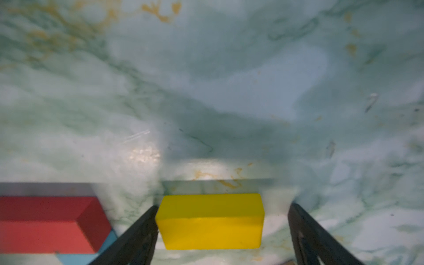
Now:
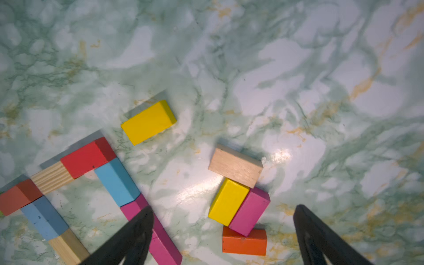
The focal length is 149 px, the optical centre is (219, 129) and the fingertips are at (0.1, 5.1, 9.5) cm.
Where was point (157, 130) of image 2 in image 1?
[227, 246]
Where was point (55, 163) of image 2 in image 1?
out of view
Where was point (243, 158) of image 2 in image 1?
out of view
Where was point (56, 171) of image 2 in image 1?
out of view
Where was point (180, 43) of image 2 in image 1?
[357, 123]
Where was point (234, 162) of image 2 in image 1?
out of view
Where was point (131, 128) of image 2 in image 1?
[176, 229]
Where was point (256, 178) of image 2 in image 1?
out of view
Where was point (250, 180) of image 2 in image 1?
out of view
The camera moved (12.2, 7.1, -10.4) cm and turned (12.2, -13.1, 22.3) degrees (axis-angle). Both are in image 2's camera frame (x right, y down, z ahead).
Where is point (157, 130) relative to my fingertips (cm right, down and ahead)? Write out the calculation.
In image 1: (227, 246)
Lens distortion: small
With the camera's turn undone = (227, 246) rotated by (-12.2, 13.1, -22.3) degrees = (335, 298)
Shift in x = 335 − 157 = 178 px
Pixels from centre = 335 − 219 = 116 px
Depth = (focal length × move right − pixels from centre × move ahead) ÷ shift = (149 × 12.2 − 116 × (-10.4)) ÷ 178 = (1817.8 − (-1206.4)) ÷ 178 = 3024.2 ÷ 178 = 17.0 cm
Right of the camera = (x − centre x) × depth ÷ focal length = (157 − 219) × 17.0 ÷ 149 = -7.1 cm
Down from the camera = (y − centre y) × depth ÷ focal length = (130 − 129) × 17.0 ÷ 149 = 0.1 cm
From the fingertips = (right, down, depth) − fingertips = (-7.1, 0.1, 17.0) − (0.1, 5.1, 9.5) = (-7.2, -5.0, 7.5) cm
Between the fingers? no
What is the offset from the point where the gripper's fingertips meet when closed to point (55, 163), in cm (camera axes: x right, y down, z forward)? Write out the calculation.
In image 1: out of view, so can't triangulate
Estimated depth ≈ 19.5 cm
Right of the camera ≈ -21.7 cm
Down from the camera ≈ 4.2 cm
From the fingertips = (right, down, depth) − fingertips = (-21.7, 4.2, 19.5) − (0.1, 5.1, 9.5) = (-21.8, -0.9, 10.0) cm
Between the fingers? no
